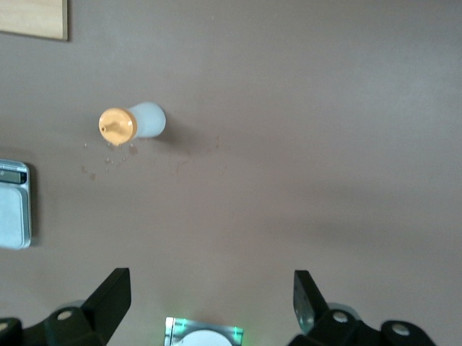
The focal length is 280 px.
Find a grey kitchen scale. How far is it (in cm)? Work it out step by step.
Position in the image: (15, 176)
Endpoints: (15, 161), (15, 249)
Span in the image = 249 - 161 = 88 px
Real span ≈ 19.7 cm
Distance from the camera = focal length · real span / span in the image = 280 · 19.7 / 88 = 62.7 cm
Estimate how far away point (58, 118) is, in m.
0.582
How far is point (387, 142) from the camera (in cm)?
57.1
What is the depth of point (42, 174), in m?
0.614
